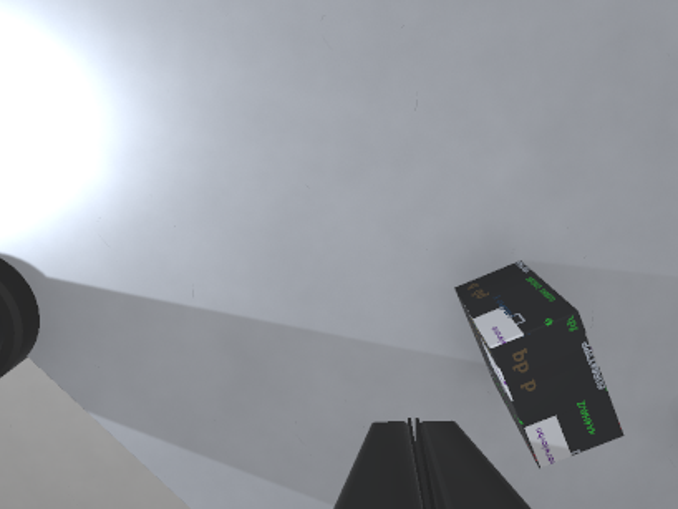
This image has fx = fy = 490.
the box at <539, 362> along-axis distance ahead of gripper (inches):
5.2
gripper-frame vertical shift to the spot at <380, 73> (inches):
2.8 up
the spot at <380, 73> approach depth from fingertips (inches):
8.8
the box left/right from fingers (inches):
3.1 right
